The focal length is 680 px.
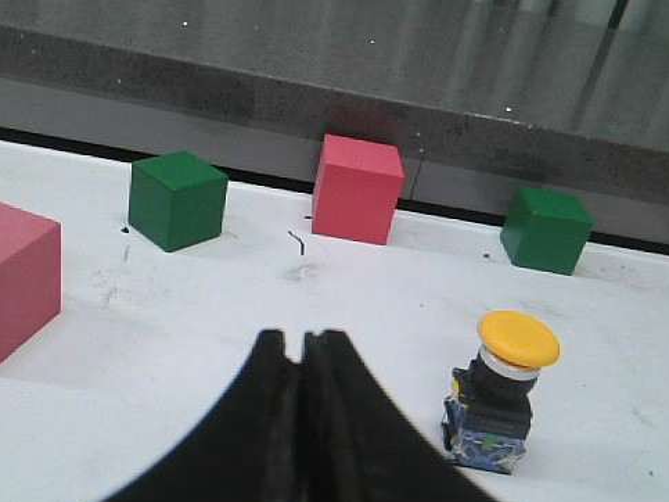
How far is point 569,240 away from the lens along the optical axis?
528mm

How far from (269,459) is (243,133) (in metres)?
0.499

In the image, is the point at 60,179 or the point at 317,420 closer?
the point at 317,420

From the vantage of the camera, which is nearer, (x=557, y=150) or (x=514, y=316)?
(x=514, y=316)

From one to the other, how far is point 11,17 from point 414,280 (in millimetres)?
376

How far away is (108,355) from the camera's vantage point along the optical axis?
360mm

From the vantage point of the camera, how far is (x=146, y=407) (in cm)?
33.5

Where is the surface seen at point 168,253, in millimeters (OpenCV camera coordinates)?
(-112, 1, 456)

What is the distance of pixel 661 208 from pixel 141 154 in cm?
44.5

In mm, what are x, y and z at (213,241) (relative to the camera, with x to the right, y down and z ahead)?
(-86, -6, 480)

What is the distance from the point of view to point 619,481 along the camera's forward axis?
0.359m

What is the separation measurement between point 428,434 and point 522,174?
0.289m

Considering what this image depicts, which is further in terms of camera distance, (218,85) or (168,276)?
(218,85)

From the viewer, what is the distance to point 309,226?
20.85 inches

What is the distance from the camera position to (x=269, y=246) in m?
0.493

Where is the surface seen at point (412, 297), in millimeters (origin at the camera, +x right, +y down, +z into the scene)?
(53, 32, 472)

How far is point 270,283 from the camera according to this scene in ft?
1.481

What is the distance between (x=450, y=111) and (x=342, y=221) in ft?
0.421

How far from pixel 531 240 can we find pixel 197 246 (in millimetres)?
253

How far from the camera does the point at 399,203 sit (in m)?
0.588

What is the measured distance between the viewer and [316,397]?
10.4 cm

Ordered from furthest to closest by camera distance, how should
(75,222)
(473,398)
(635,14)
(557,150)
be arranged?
(635,14) > (557,150) > (75,222) > (473,398)

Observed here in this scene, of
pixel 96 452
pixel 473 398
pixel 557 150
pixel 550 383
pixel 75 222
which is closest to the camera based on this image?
pixel 96 452
